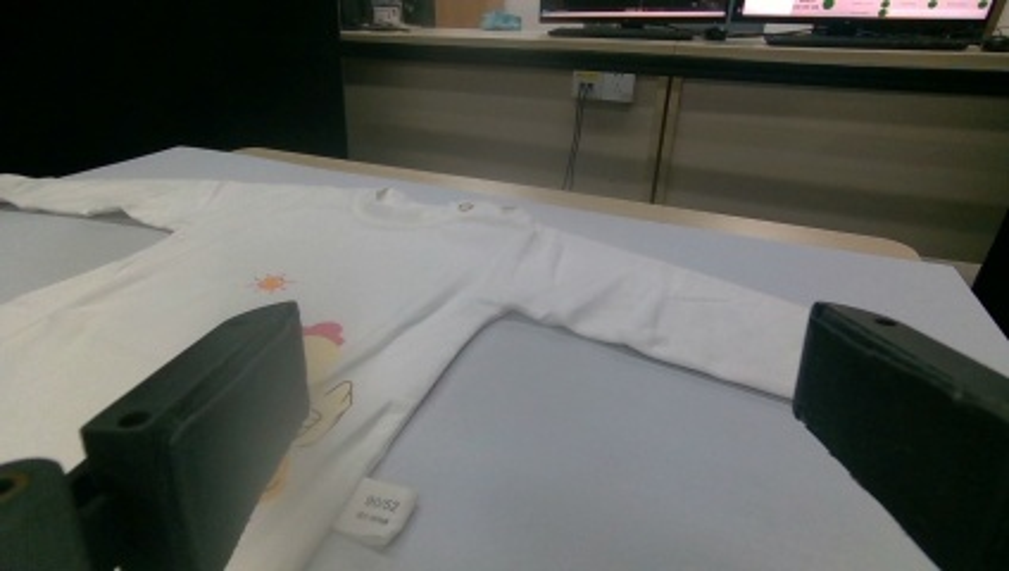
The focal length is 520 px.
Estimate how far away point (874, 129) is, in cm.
125.7
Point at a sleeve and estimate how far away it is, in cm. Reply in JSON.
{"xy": [636, 303], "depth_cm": 31.0}
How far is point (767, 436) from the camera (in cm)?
21.8
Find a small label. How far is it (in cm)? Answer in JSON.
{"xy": [372, 517], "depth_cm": 18.0}
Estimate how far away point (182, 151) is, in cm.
62.9
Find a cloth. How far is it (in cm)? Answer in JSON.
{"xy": [400, 272], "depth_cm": 34.3}
